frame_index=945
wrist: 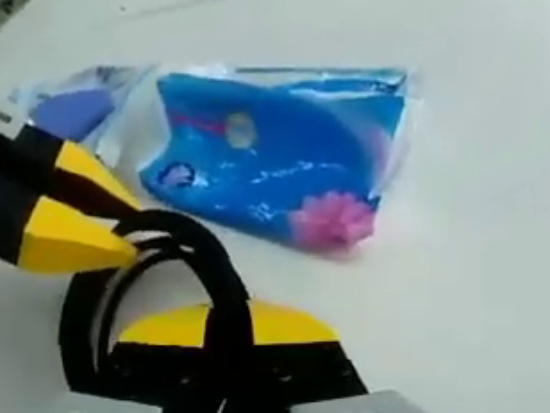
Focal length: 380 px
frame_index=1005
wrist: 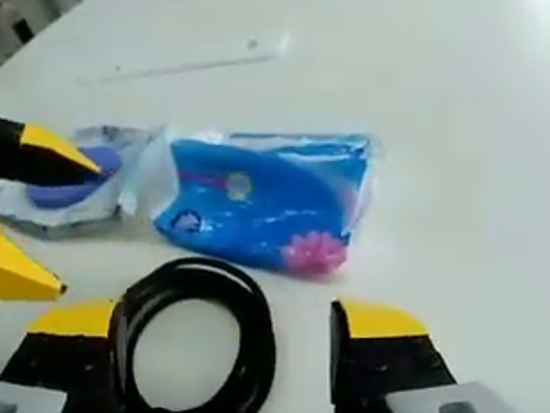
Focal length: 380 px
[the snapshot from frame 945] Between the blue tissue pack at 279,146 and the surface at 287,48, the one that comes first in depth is the blue tissue pack at 279,146.
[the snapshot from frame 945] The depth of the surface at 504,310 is 12.3 centimeters.
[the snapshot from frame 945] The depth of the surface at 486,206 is 14.8 centimeters.
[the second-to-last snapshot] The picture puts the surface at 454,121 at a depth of 17.5 centimeters.
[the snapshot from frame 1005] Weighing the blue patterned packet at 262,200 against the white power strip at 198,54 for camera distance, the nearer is the blue patterned packet.
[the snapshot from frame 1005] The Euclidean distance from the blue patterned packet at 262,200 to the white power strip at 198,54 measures 27.2 centimeters.
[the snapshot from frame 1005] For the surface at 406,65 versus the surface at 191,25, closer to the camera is the surface at 406,65.
